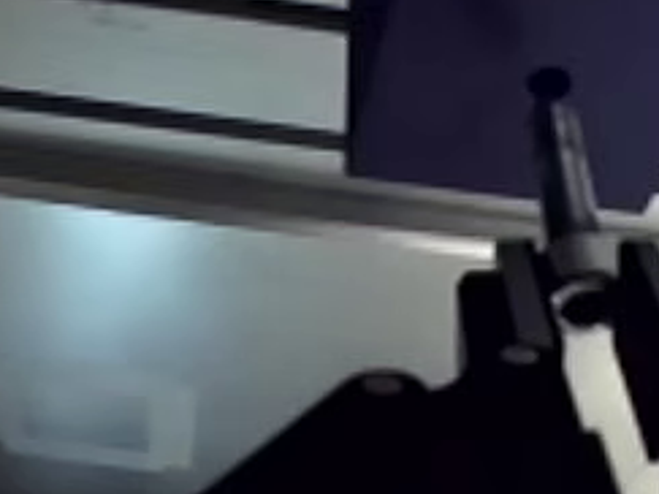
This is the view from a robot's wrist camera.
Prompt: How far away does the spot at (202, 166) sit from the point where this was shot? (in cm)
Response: It's about 34.4 centimeters away.

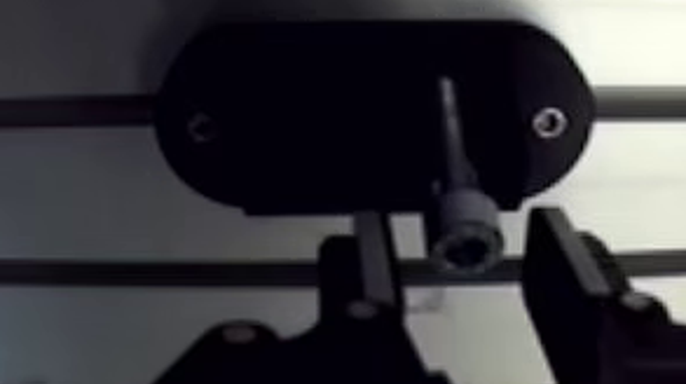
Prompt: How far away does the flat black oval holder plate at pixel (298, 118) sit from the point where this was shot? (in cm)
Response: It's about 20.6 centimeters away.

